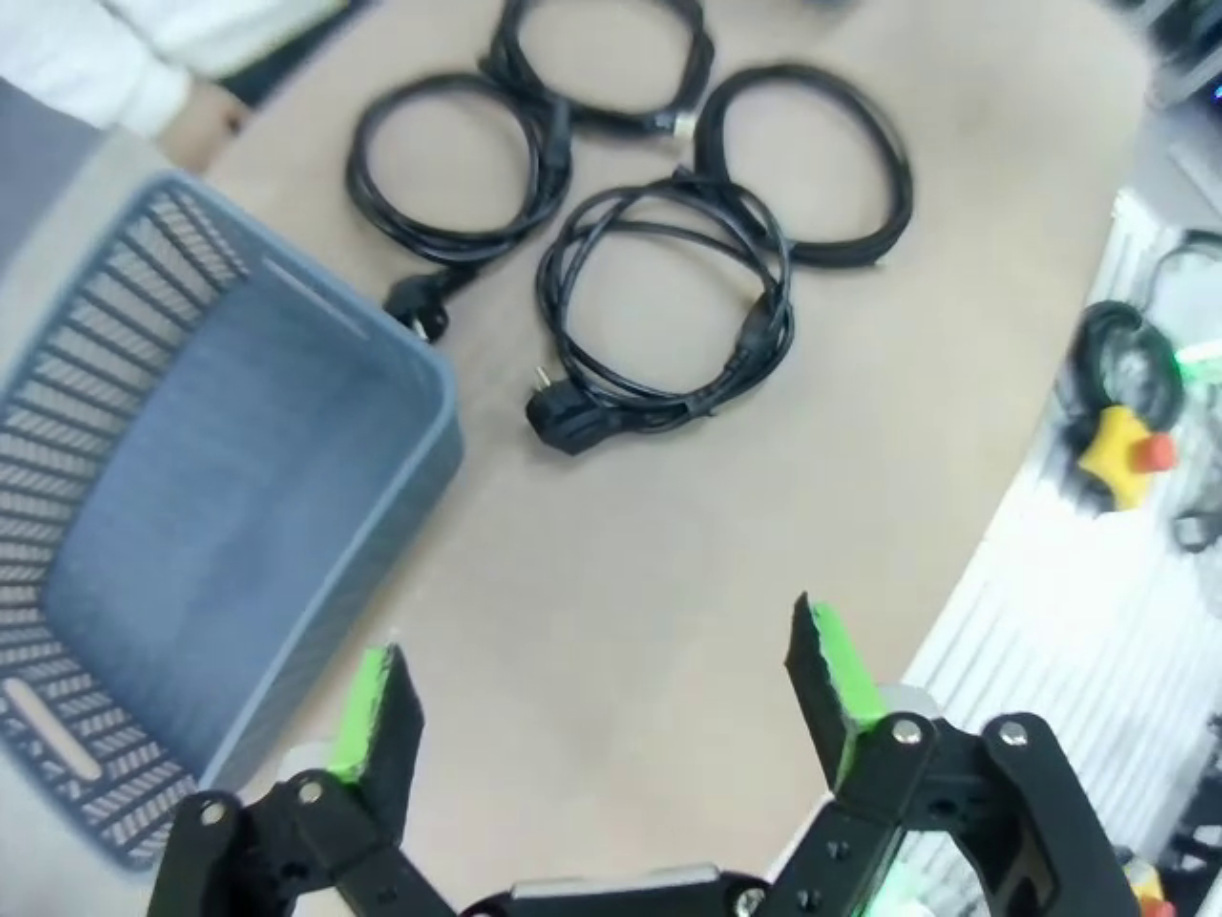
1. Would you say the plug near column 569, row 421 is wider than 4 in? Answer yes or no.
No
2. what depth is the plug near column 569, row 421 at
[inches] Roughly is fine. Digits only.
15
